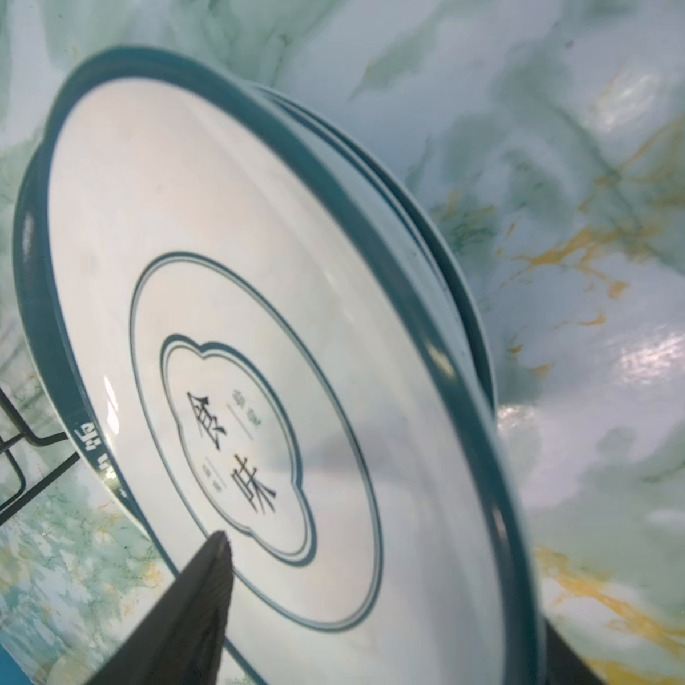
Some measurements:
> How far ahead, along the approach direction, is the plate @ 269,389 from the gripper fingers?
2.2 cm
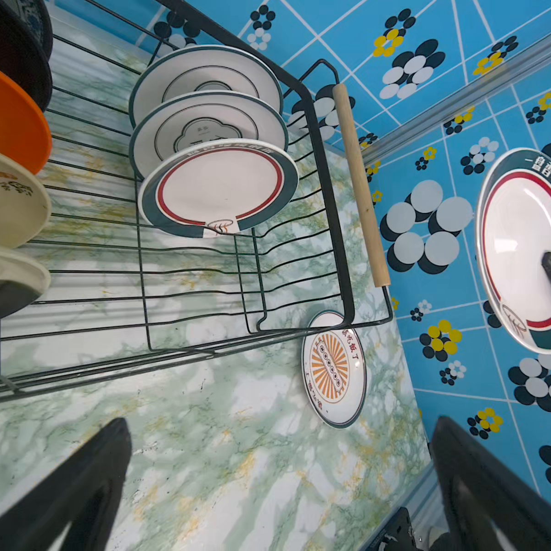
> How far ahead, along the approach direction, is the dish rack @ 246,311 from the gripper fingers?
30.6 cm
